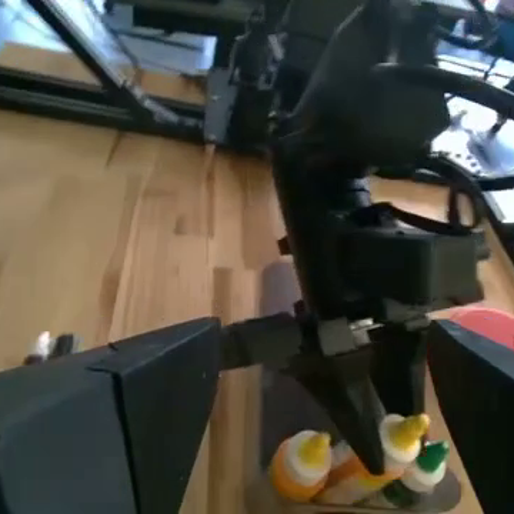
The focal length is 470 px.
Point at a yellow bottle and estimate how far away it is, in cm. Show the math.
Location: (301, 459)
Endpoints: (275, 454), (327, 473)
Span in the image = √((327 - 275)² + (473 - 454)²) = 55 px
True span ≈ 3.6 cm
Distance from the camera = focal length · true span / span in the image = 470 · 3.6 / 55 = 30.8 cm
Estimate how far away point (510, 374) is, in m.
0.075
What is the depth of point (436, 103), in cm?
20.8
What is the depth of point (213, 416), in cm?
37.3
